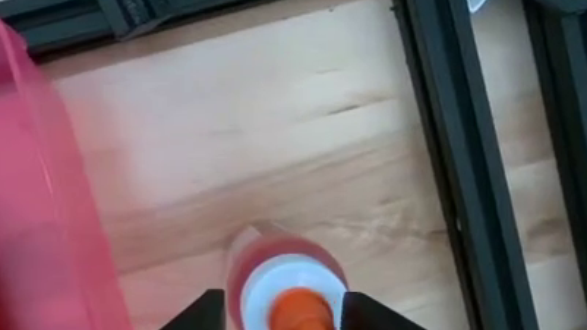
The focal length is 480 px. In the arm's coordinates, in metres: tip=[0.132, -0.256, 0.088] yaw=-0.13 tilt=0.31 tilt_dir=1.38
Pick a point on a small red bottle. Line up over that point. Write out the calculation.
Small red bottle: pixel (287, 316)
Going straight down, the gripper lands at: (286, 309)
Error right in the image ≈ 0.000 m
Error up in the image ≈ -0.001 m
Image right, in the arm's axes = (cos(yaw), sin(yaw)) = (cos(-0.13), sin(-0.13)) = (0.992, -0.130)
Image up, in the arm's axes = (-sin(yaw), cos(yaw)) = (0.130, 0.992)
Move = error right × image right + error up × image up = 0.000 × (0.992, -0.130) + (-0.001) × (0.130, 0.992) = (0.000, -0.001) m
Target = tip + move = (0.132, -0.256) + (0.000, -0.001) = (0.132, -0.257) m
Length of the move = √(0.000² + (-0.001)²) = 0.001 m
Lined up already (within 0.02 m)? 0.001 < 0.02, so yes
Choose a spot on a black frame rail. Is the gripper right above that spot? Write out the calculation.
Black frame rail: pixel (460, 184)
Going straight down, the gripper lands at: (286, 309)
Error right in the image ≈ 0.083 m
Error up in the image ≈ 0.034 m
Image right, in the arm's axes = (cos(yaw), sin(yaw)) = (cos(-0.13), sin(-0.13)) = (0.992, -0.130)
Image up, in the arm's axes = (-sin(yaw), cos(yaw)) = (0.130, 0.992)
Move = error right × image right + error up × image up = 0.083 × (0.992, -0.130) + 0.034 × (0.130, 0.992) = (0.087, 0.023) m
Target = tip + move = (0.132, -0.256) + (0.087, 0.023) = (0.219, -0.233) m
Length of the move = √(0.087² + 0.023²) = 0.090 m
Lined up (within 0.02 m)? 0.090 ≥ 0.02, so no
